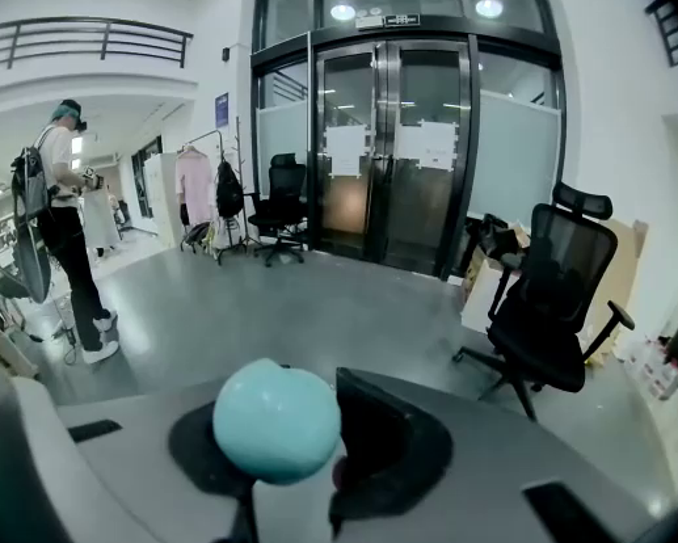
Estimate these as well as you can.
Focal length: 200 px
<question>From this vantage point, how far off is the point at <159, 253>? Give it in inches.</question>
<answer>89</answer>
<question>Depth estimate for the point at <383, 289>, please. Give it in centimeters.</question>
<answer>181</answer>
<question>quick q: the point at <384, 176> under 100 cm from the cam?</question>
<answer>no</answer>
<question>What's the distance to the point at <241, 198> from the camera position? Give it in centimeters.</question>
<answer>195</answer>
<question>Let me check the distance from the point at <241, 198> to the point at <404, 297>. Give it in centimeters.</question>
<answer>195</answer>
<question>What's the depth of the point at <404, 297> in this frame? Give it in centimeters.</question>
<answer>172</answer>
